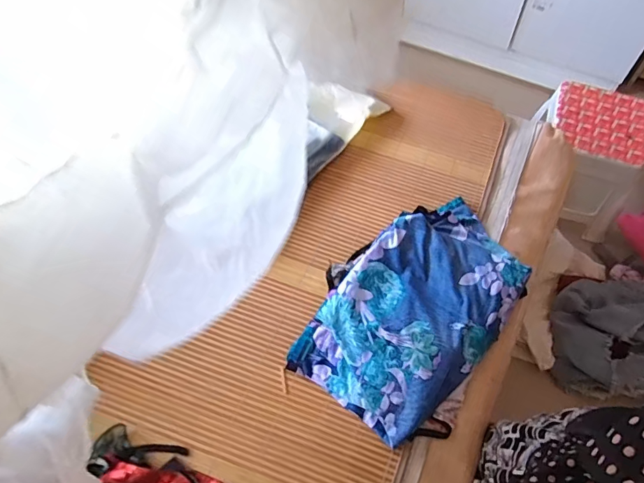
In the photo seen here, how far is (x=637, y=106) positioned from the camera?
1083 mm

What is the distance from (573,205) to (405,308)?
777 mm

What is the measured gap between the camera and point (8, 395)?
12.19 inches

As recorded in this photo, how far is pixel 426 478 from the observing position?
60.0 cm

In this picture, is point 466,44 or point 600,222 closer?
point 600,222

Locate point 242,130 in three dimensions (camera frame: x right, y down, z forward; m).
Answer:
(-0.072, -0.105, 0.446)

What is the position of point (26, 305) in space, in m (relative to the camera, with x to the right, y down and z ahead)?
(-0.191, 0.042, 0.331)

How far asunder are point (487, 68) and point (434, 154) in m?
0.946

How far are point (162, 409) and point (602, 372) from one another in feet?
3.176

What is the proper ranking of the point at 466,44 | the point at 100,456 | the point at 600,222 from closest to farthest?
the point at 100,456
the point at 600,222
the point at 466,44

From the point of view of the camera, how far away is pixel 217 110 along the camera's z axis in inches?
16.73

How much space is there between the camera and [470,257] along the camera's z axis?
2.303 ft

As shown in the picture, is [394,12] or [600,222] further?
[600,222]

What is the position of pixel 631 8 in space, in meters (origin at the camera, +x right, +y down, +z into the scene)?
(0.927, -0.699, 1.256)

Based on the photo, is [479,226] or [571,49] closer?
[479,226]

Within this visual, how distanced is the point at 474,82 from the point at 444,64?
129 mm

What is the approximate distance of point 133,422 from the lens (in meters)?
0.675

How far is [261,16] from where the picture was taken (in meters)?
0.419

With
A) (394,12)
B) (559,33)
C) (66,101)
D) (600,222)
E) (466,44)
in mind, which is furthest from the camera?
(466,44)

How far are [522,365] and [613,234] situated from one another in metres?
0.478

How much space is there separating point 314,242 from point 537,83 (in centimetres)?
125.3

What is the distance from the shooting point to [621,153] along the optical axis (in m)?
1.024

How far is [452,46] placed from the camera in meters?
1.625
